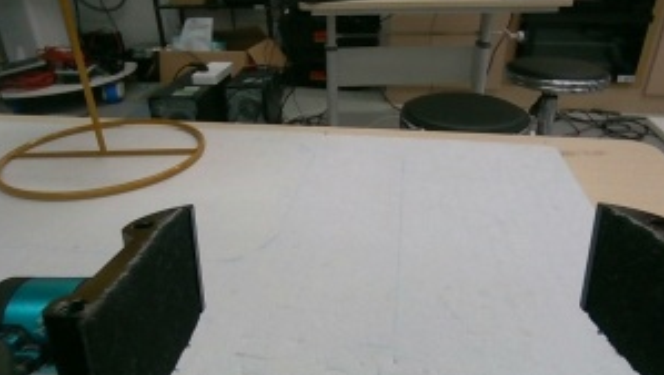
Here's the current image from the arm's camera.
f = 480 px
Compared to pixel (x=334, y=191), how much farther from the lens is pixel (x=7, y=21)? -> around 2.25m
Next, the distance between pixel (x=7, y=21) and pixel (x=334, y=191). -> around 2.95m
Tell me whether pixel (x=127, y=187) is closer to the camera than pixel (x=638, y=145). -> yep
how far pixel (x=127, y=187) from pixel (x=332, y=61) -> around 1.59m
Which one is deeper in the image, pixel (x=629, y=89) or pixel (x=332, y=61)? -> pixel (x=629, y=89)
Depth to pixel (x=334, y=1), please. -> around 1.39m
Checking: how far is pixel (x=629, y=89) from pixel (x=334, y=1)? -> around 1.86m
